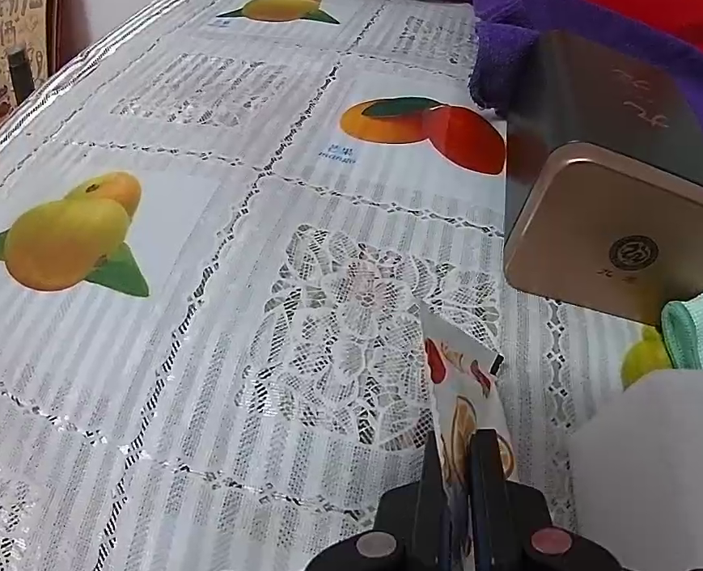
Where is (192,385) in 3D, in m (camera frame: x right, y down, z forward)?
(-0.048, 0.028, 0.141)

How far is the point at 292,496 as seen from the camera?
123mm

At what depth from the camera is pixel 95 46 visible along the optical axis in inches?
11.01

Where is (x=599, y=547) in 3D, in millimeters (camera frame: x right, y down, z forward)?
(39, 44, 66)

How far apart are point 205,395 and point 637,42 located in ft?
1.431

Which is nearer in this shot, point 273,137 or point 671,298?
point 671,298

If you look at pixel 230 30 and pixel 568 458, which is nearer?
pixel 568 458

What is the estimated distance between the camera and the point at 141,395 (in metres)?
0.137

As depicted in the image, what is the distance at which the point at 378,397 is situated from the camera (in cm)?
14.3

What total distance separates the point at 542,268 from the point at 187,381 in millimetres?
124

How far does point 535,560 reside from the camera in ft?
0.218

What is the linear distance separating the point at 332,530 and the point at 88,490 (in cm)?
7.0

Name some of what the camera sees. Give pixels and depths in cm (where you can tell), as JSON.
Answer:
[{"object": "white box", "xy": [660, 454]}, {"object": "fruit-print tablecloth", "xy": [141, 403], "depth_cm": 13.5}, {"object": "small white sachet", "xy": [465, 387]}]

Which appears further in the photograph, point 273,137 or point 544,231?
point 273,137

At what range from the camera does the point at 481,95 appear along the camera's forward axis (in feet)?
0.760

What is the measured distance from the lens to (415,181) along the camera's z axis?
209mm

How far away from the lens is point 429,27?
0.326 meters

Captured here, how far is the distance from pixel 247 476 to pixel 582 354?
11.9 cm
